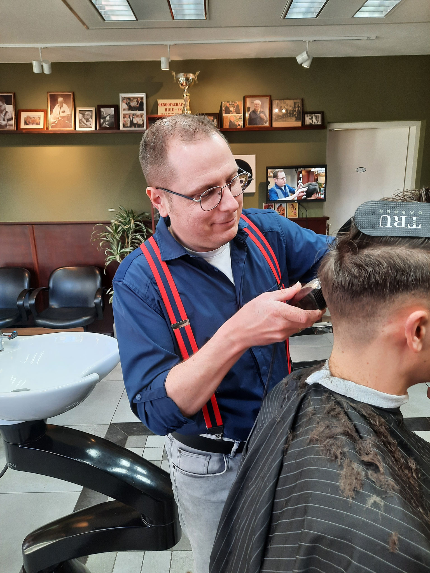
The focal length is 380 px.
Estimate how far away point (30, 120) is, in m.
4.395
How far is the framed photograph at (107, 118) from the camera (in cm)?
437.9
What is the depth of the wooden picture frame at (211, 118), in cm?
437.9
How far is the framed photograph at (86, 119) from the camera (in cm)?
438.3
